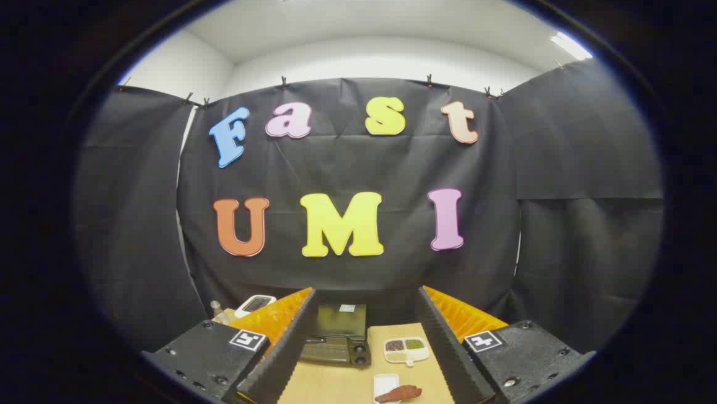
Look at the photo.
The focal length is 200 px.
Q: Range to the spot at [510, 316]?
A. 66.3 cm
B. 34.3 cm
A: A. 66.3 cm
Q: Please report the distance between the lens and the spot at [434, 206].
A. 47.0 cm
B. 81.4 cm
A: B. 81.4 cm
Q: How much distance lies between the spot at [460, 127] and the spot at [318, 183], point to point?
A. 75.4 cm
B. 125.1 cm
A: A. 75.4 cm
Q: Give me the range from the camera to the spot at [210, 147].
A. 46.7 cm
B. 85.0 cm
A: B. 85.0 cm
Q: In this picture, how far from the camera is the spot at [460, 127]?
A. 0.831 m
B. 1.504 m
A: A. 0.831 m
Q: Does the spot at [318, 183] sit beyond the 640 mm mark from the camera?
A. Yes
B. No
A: A. Yes
